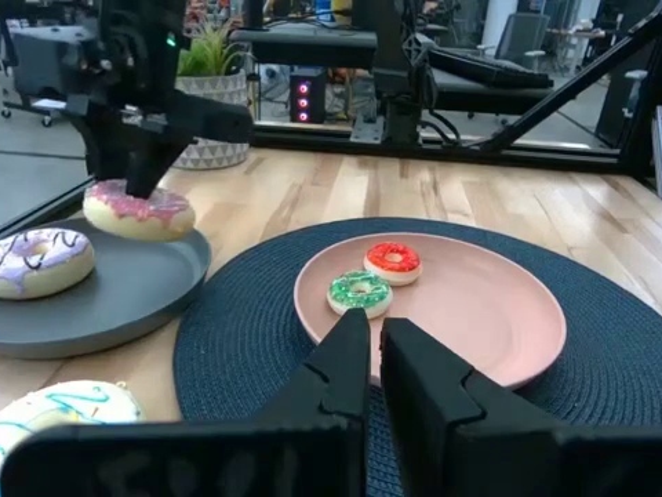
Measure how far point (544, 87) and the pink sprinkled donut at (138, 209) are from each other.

around 1.106 meters

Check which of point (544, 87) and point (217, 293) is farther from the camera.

point (544, 87)

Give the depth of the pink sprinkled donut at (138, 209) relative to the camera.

around 0.351 meters

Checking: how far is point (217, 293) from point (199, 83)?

around 0.385 meters

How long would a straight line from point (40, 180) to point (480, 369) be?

around 3.223 meters

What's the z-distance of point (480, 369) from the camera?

around 0.298 meters

